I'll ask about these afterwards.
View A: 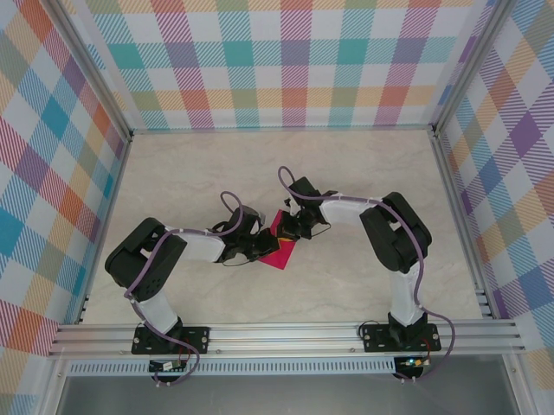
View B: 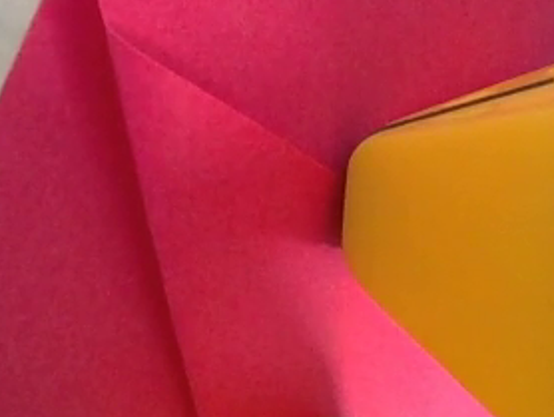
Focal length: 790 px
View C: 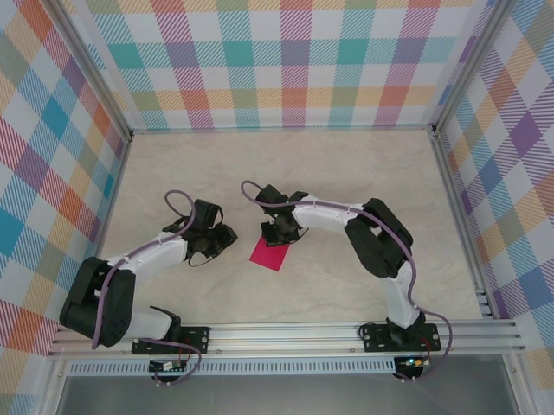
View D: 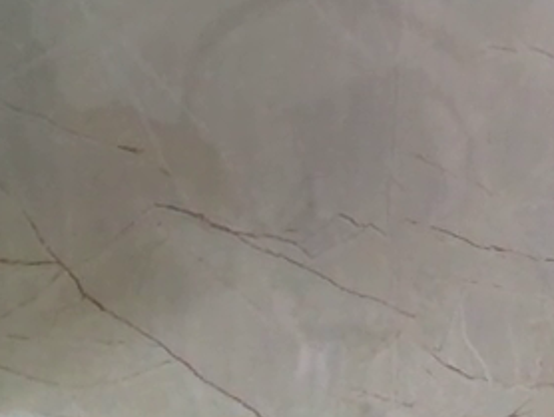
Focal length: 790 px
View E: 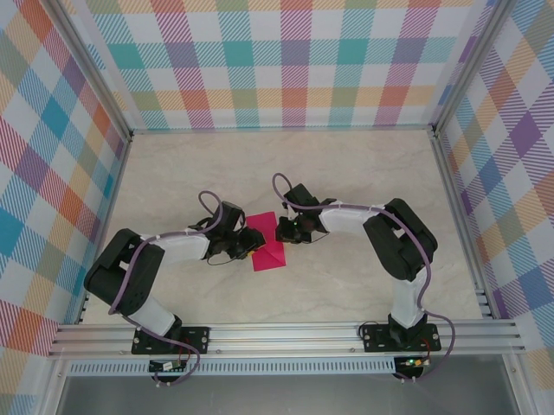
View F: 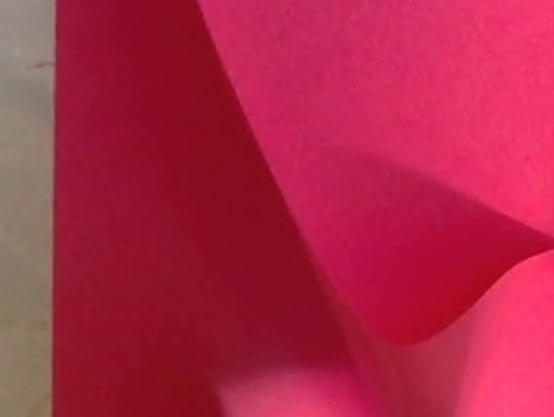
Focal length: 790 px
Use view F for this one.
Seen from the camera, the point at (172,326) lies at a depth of 8.4 centimeters.
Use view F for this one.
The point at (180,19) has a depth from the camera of 7.3 centimeters.
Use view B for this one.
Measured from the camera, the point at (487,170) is 6.4 centimeters away.
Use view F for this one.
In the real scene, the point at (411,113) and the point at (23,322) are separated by 4.9 centimeters, point to point.
